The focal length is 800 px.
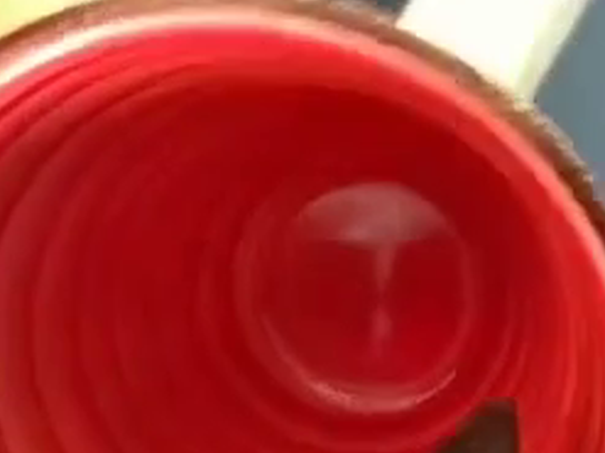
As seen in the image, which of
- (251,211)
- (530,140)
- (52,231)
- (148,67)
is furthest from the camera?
(251,211)

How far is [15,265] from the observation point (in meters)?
0.113

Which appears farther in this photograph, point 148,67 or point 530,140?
point 148,67

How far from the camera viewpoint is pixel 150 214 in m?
0.132

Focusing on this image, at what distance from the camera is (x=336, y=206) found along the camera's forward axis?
0.162 m

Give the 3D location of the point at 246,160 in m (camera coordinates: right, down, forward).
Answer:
(-0.008, -0.011, 0.140)

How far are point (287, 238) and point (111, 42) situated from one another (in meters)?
0.081

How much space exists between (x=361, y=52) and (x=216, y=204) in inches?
2.82

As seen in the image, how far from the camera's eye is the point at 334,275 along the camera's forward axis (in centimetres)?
16.3

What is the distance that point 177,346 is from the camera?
143 millimetres

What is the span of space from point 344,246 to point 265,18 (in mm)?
88

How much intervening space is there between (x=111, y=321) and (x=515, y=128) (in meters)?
0.079

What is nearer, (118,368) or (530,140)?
(530,140)

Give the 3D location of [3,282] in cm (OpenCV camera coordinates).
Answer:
(-3.6, 0.8, 11.2)

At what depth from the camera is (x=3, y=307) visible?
0.370 ft

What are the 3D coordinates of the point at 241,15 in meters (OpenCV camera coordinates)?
(-0.005, -0.019, 0.079)

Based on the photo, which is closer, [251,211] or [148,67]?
[148,67]

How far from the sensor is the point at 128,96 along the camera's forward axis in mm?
102

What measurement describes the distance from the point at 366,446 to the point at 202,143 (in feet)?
0.215

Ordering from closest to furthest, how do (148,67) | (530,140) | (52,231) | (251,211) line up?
(530,140) < (148,67) < (52,231) < (251,211)

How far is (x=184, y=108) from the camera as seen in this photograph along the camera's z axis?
114 mm

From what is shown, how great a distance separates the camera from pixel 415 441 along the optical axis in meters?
0.152
